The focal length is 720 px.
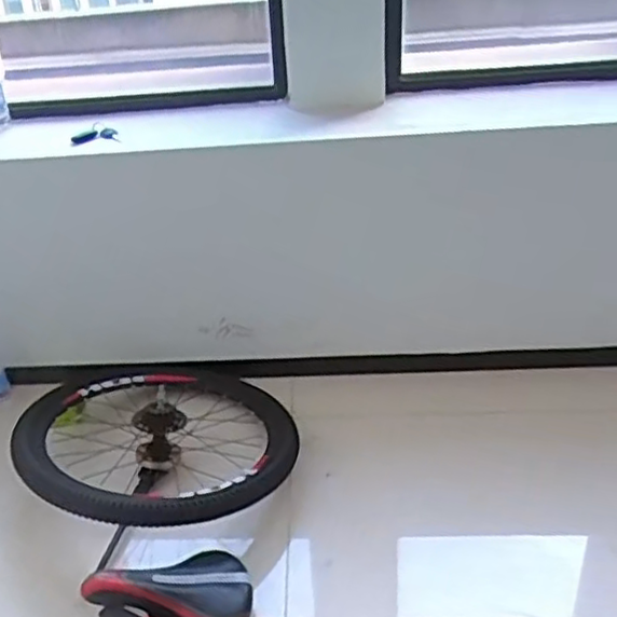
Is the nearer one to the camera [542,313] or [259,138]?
[259,138]

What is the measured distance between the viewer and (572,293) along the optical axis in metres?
1.559

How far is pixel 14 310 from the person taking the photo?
1.500m

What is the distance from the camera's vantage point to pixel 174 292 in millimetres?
1543

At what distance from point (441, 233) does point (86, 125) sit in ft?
2.497

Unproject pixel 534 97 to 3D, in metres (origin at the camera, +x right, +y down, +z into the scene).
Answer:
(0.445, -0.418, 1.441)

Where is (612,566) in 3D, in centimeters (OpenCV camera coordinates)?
(93.9, 79.9, 235.3)

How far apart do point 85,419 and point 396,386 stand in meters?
0.664

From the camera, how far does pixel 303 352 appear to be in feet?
5.374

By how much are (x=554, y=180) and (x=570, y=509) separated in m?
0.807

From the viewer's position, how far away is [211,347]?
1.607m

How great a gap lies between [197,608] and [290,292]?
712 millimetres

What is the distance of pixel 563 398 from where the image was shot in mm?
1568

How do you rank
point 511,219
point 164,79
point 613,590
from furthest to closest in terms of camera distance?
point 613,590 → point 164,79 → point 511,219

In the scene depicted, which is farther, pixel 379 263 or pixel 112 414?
pixel 379 263

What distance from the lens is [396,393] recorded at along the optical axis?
1592 millimetres

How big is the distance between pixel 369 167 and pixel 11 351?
86.4cm

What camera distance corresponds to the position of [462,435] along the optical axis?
1.566 m

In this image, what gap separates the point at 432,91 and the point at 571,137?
0.282 metres

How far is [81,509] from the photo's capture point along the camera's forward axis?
1.134m

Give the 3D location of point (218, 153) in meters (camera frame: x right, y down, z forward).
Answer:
(-0.169, -0.291, 1.336)

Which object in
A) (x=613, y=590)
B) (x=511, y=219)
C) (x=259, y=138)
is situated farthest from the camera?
(x=613, y=590)

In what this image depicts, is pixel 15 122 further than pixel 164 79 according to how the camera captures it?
No
